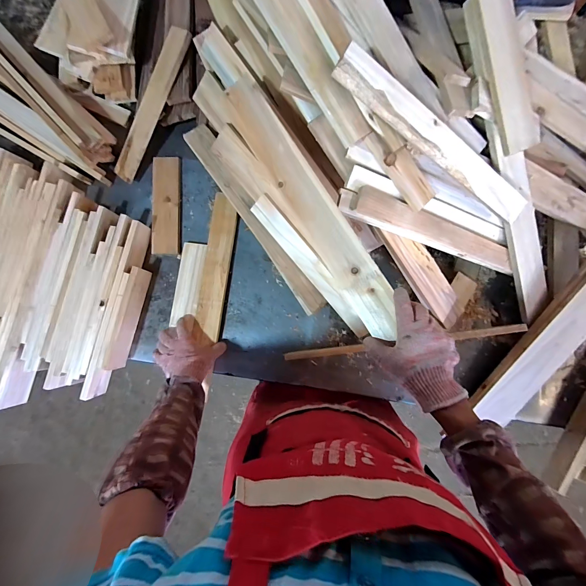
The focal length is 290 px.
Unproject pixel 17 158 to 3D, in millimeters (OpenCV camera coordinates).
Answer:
(-663, -324, 706)

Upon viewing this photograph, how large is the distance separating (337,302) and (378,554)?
488mm

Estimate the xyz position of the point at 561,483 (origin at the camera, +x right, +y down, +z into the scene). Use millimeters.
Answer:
(546, 387, 598)

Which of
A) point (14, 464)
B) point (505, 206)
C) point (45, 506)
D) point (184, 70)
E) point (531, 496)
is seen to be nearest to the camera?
point (531, 496)

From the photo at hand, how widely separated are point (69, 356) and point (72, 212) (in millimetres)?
325

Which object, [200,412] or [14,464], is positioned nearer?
[200,412]

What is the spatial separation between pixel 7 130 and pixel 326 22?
77.7 cm

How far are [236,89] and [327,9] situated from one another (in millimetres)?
185

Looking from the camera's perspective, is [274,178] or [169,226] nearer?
[274,178]

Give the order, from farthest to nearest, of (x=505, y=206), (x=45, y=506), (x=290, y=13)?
(x=45, y=506) > (x=505, y=206) > (x=290, y=13)

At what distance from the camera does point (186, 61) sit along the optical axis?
65.2 centimetres

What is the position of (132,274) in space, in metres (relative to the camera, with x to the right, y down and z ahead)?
(-0.355, -0.041, 0.650)

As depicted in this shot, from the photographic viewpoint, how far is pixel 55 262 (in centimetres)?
66.3

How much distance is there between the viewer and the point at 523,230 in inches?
24.26

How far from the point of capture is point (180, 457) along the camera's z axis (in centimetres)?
39.8

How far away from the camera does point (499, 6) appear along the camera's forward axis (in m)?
0.485

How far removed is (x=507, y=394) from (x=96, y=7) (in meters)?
1.201

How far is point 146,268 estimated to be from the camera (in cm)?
72.0

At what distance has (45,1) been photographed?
31.41 inches

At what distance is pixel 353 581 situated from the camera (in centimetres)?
19.3

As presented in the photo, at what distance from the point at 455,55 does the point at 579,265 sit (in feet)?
1.688

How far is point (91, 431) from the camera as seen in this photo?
1363 mm

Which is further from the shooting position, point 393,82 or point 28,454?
point 28,454
